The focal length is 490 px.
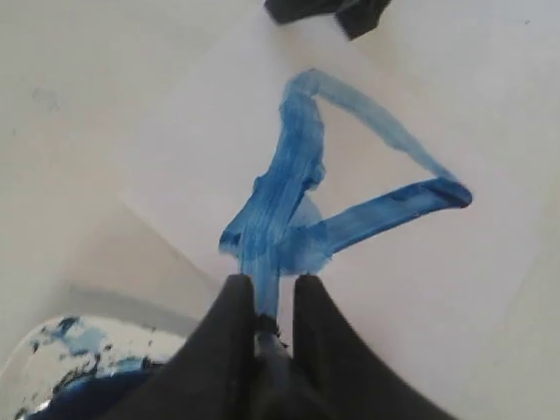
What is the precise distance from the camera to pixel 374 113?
1.292 feet

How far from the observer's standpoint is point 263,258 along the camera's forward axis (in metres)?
0.357

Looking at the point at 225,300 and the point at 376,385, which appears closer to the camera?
the point at 376,385

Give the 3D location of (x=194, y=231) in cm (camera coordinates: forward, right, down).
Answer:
(35.1, -6.1, 1.5)

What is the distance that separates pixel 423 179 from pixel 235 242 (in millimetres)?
156

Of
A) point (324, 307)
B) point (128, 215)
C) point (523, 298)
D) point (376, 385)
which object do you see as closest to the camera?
point (376, 385)

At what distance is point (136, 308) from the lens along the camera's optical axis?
0.333m

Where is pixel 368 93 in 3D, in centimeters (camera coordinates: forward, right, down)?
(39.6, 7.1, -9.4)

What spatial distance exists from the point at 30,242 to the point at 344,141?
236 mm

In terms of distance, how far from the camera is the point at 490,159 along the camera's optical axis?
0.406 meters

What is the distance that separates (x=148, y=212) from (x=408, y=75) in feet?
0.774

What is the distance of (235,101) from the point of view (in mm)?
374

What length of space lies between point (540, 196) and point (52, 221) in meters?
0.373

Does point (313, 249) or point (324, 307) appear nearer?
point (324, 307)

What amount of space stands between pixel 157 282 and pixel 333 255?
0.127 meters

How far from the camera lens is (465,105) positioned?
41.0 cm

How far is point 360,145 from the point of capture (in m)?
0.387

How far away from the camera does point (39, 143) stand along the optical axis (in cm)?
34.4

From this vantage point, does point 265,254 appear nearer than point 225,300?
No

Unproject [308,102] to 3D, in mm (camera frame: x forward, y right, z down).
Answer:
(385, 22, -85)

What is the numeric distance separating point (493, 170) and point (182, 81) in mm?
257

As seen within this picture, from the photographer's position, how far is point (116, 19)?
36.8 cm

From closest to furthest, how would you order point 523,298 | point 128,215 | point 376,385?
point 376,385
point 128,215
point 523,298
